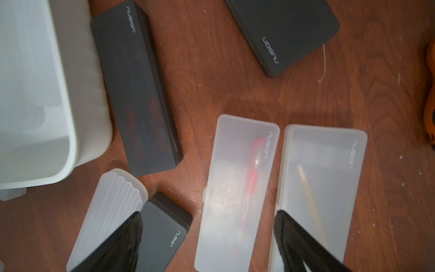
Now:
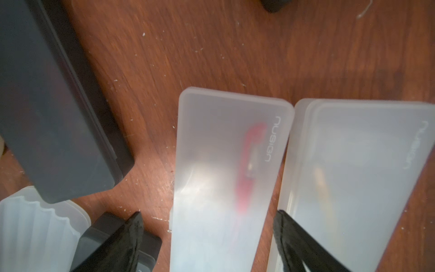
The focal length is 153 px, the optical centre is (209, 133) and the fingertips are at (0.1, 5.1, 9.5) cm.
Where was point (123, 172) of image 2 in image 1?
[178, 161]
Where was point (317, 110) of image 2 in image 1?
[292, 129]
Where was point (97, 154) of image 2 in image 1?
[167, 147]
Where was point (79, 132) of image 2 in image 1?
[160, 134]
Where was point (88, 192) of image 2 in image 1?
[159, 169]
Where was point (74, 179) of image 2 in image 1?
[151, 161]
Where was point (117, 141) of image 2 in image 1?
[177, 142]
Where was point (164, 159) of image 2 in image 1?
[202, 157]
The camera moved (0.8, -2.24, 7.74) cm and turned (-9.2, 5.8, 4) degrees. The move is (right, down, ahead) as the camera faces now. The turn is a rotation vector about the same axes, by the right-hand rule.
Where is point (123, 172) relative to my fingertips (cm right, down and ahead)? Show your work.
Match in image 1: (178, 161)
Lens distortion: small
Corrected for the turn = (178, 161) rotated by (9.2, -5.8, -4) degrees = (163, 139)
Disparity in x = 163 − 123 = 40 px
Pixels from centre = 163 − 209 = -46 px
Depth = (focal length × move right − pixels from centre × move ahead) / disparity = (153 × 0.8 − (-46) × 7.74) / 40 = (122.4 − (-356.04)) / 40 = 478.44 / 40 = 12.0 cm
Right of the camera ≈ -6.8 cm
Down from the camera ≈ 2.8 cm
From the fingertips = (right, down, depth) − fingertips = (-6.8, 2.8, 12.0) − (0.1, 5.1, 9.5) = (-6.9, -2.3, 2.5) cm
Between the fingers? no
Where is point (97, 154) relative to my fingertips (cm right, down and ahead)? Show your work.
Match in image 1: (167, 147)
Lens distortion: small
Corrected for the turn = (167, 147) rotated by (9.2, -5.8, -4) degrees = (150, 126)
Disparity in x = 150 − 97 = 53 px
Pixels from centre = 150 − 209 = -59 px
Depth = (focal length × move right − pixels from centre × move ahead) / disparity = (153 × 0.8 − (-59) × 7.74) / 53 = (122.4 − (-456.66)) / 53 = 579.06 / 53 = 10.9 cm
Right of the camera = (x − centre x) × depth / focal length = (97 − 209) × 10.9 / 153 = -8.0 cm
Down from the camera = (y − centre y) × depth / focal length = (154 − 133) × 10.9 / 153 = 1.5 cm
From the fingertips = (right, down, depth) − fingertips = (-8.0, 1.5, 10.9) − (0.1, 5.1, 9.5) = (-8.1, -3.6, 1.4) cm
Between the fingers? no
